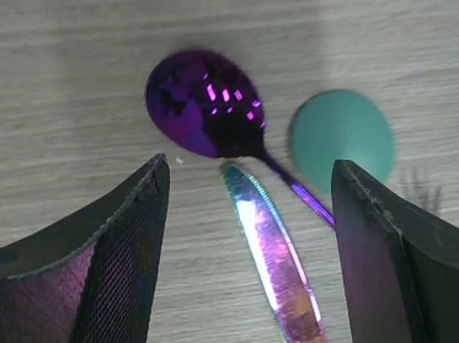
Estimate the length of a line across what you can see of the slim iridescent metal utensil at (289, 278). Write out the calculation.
Real span ≈ 1.9 cm
Edges: (264, 289), (304, 273)
Span in the image = sqrt((304 - 264)^2 + (289 - 273)^2) = 43 px
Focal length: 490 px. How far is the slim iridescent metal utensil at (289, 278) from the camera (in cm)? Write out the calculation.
Distance = focal length * real span / span in the image = 490 * 1.9 / 43 = 21.7 cm
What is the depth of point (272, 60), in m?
0.202
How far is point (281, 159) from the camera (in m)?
0.208
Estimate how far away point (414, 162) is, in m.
0.216
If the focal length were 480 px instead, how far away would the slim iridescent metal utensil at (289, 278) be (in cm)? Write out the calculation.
Distance = focal length * real span / span in the image = 480 * 1.9 / 43 = 21.2 cm
